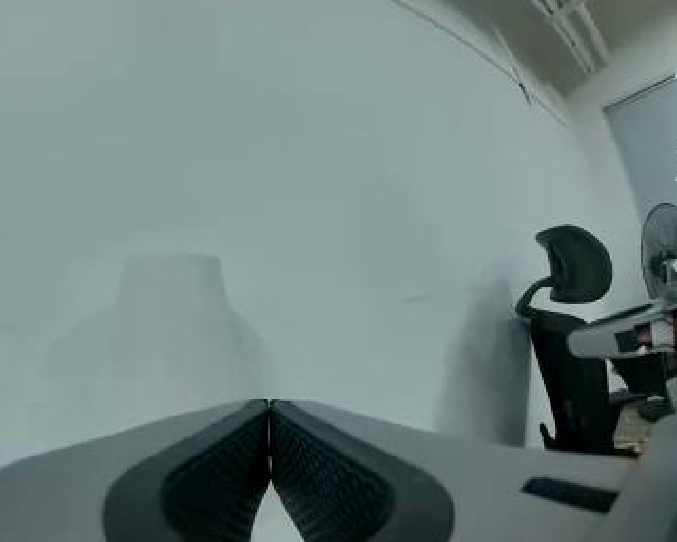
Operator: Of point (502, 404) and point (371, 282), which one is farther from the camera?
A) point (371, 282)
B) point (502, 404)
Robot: B
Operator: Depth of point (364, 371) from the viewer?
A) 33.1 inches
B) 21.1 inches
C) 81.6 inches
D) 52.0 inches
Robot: B
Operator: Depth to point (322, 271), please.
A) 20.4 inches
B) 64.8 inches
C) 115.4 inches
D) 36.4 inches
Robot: A
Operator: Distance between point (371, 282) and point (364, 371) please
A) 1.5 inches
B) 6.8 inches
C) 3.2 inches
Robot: B
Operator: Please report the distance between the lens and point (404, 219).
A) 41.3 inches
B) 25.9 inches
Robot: B
